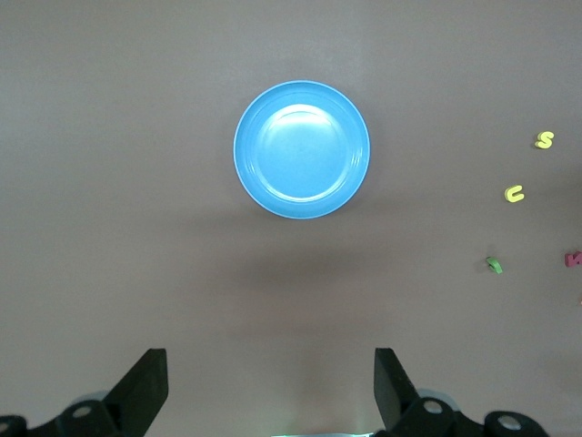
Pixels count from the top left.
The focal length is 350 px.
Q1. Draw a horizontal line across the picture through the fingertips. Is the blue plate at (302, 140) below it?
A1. no

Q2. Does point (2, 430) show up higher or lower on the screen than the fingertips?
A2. lower

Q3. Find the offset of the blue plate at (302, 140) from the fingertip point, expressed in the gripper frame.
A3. right: 2.2cm, up: 15.1cm and forward: 37.4cm

